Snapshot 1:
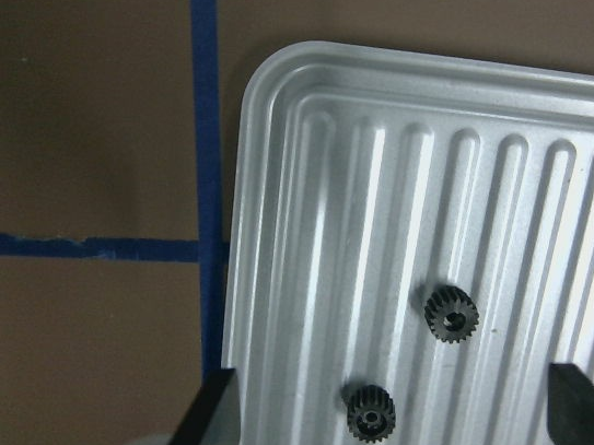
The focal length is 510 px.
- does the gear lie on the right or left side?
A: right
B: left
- A
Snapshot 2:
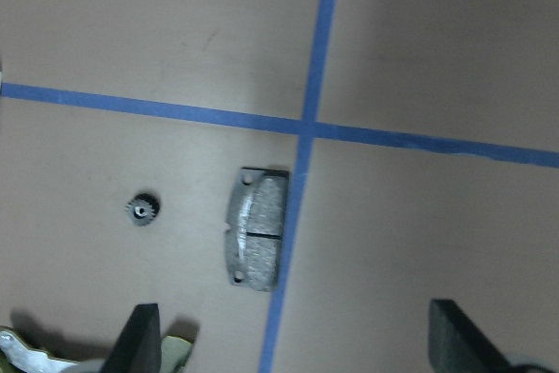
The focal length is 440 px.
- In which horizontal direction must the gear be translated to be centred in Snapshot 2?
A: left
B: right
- B
